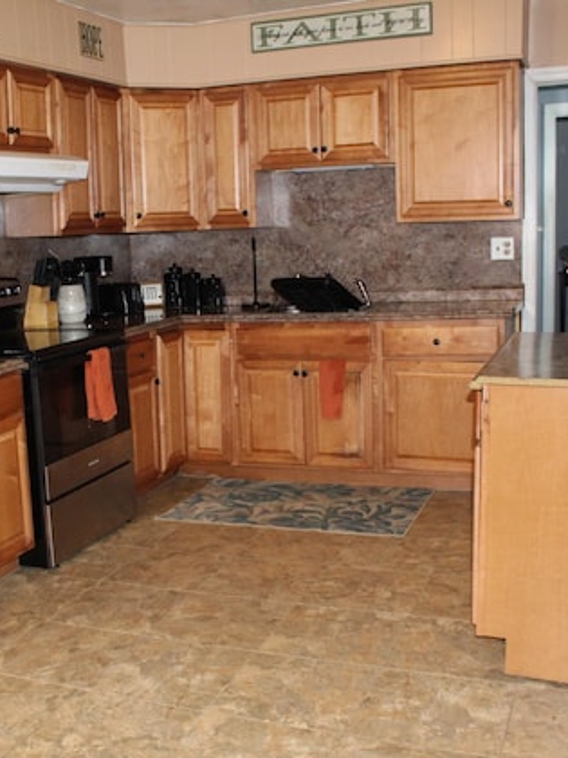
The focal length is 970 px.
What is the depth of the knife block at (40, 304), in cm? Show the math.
Opposite edges: (40, 285), (40, 330)
Physical span ≈ 20.6 cm
Span in pixels = 330 − 285 = 45 px
Distance = focal length × physical span / span in pixels = 970 × 20.6 / 45 = 444.0 cm
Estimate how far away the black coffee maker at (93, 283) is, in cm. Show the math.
Opposite edges: (87, 255), (102, 315)
Physical span ≈ 30.9 cm
Span in pixels = √((102 − 87)² + (315 − 255)²) = 62 px
Distance = focal length × physical span / span in pixels = 970 × 30.9 / 62 = 483.4 cm
